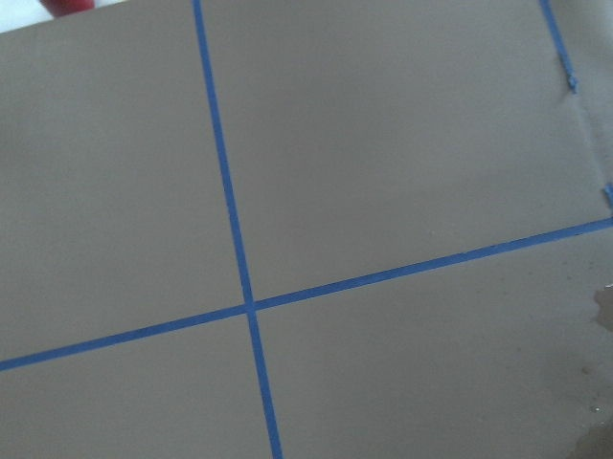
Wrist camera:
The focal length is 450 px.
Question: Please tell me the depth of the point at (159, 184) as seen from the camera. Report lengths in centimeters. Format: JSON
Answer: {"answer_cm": 50.6}

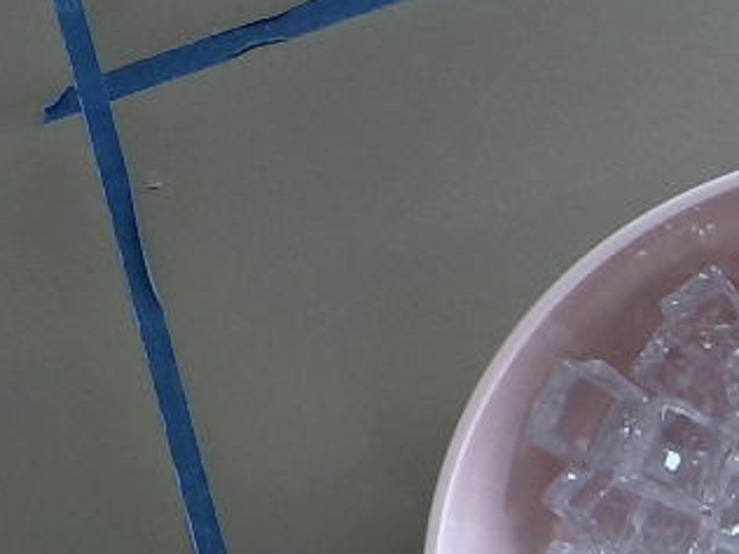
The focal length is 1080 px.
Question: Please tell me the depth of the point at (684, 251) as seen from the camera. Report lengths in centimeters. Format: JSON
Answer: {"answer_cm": 26.9}

